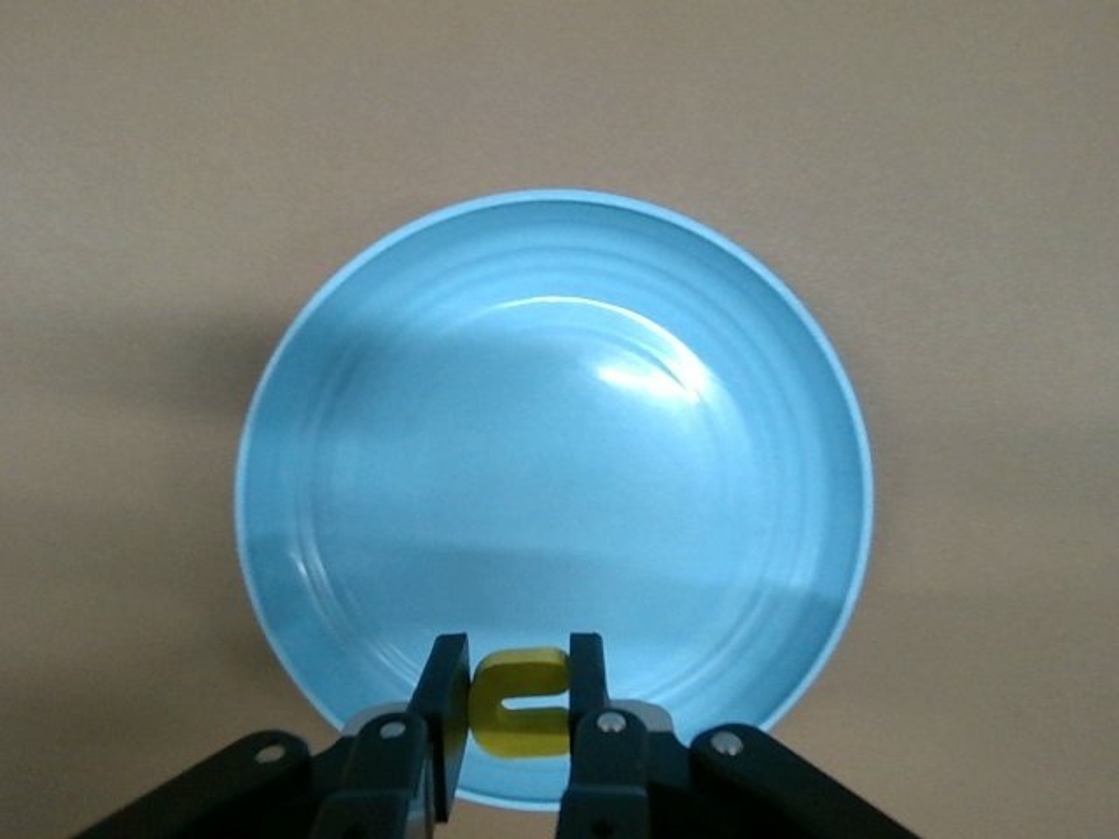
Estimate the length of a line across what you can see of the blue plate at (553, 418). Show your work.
Physical span ≈ 19.0 cm
Opposite edges: (241, 449), (869, 474)
Span in the image = √((869 - 241)² + (474 - 449)²) = 628 px
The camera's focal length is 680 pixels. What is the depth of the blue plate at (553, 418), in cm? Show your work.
Depth = focal length · physical span / span in the image = 680 · 19.0 / 628 = 20.6 cm
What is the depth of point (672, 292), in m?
0.214
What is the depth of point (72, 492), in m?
0.226
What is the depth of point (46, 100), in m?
0.210
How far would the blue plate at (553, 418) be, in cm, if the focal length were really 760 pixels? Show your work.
Depth = focal length · physical span / span in the image = 760 · 19.0 / 628 = 23.0 cm
